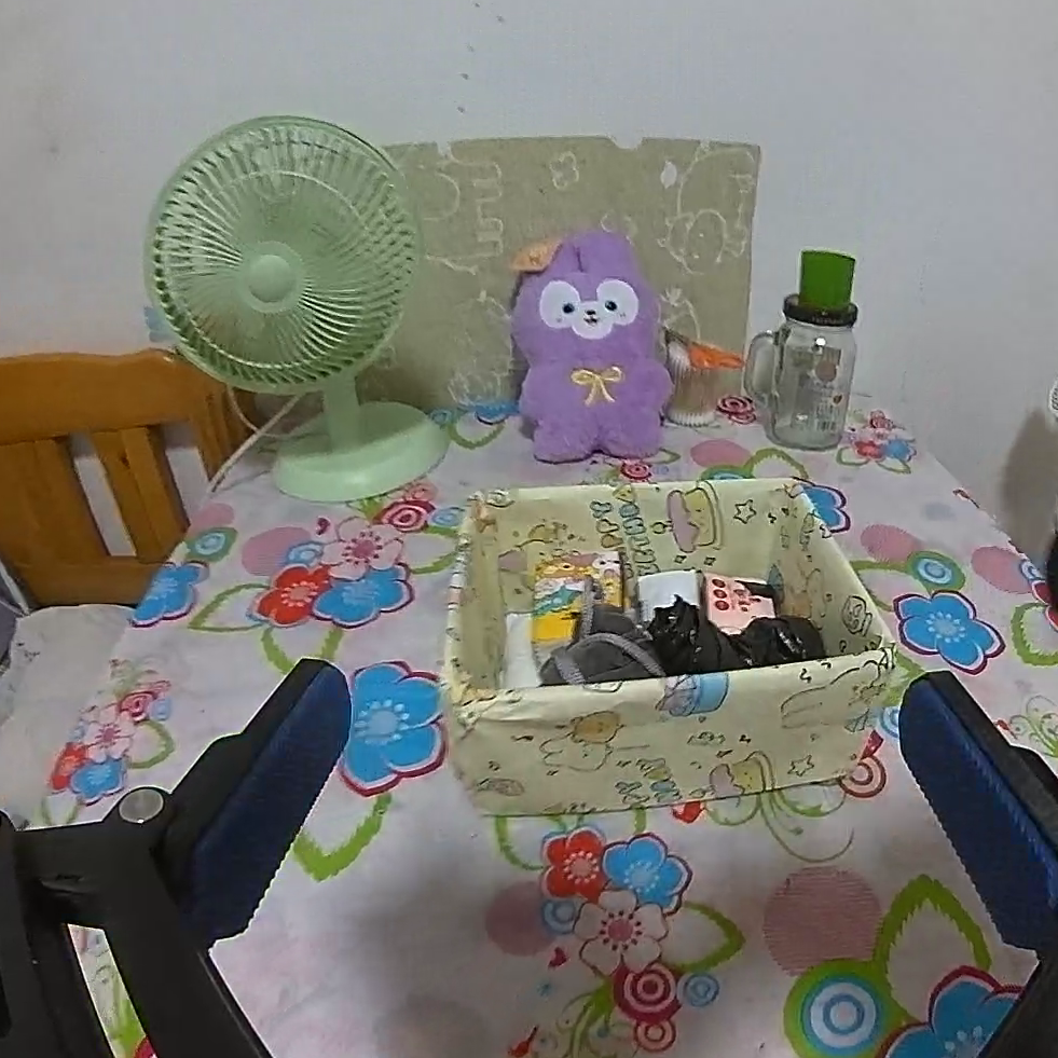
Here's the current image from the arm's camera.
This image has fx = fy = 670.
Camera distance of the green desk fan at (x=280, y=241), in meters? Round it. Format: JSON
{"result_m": 0.40}

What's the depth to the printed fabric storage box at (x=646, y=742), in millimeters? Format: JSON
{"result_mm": 271}

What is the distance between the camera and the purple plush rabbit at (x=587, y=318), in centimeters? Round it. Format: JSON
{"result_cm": 60}

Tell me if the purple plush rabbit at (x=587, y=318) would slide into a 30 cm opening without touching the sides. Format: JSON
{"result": true}

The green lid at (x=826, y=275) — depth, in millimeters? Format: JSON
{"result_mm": 570}

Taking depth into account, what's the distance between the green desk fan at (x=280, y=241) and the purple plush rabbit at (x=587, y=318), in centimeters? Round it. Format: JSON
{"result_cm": 29}

